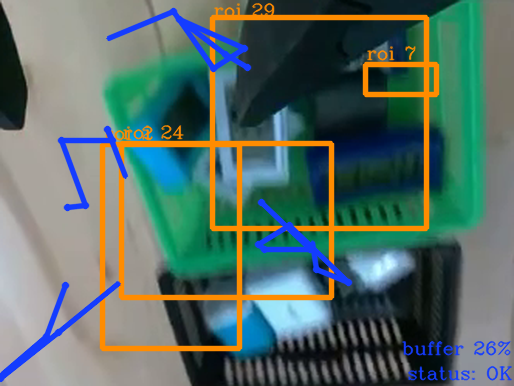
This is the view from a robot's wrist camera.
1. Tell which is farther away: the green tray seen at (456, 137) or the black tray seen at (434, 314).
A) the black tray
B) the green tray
A) the black tray
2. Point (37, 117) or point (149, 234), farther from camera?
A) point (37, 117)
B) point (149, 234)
B) point (149, 234)
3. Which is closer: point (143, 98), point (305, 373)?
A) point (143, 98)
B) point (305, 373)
A) point (143, 98)
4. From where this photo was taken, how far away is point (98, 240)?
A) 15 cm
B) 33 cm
B) 33 cm
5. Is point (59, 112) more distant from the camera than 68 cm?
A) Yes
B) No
B) No
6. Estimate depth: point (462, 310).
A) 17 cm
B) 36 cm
B) 36 cm
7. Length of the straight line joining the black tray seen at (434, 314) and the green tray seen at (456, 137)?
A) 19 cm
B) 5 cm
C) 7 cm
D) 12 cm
D) 12 cm
